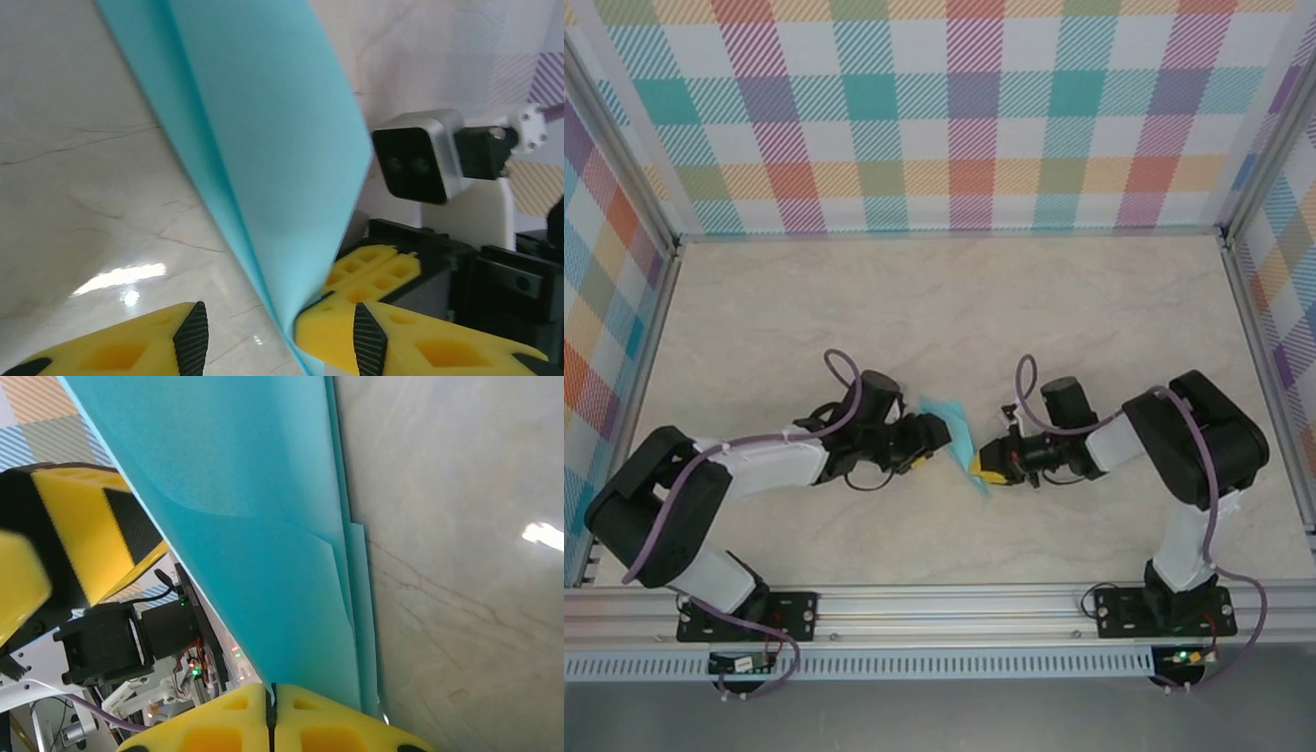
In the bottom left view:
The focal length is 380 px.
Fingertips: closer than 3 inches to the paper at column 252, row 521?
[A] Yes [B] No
A
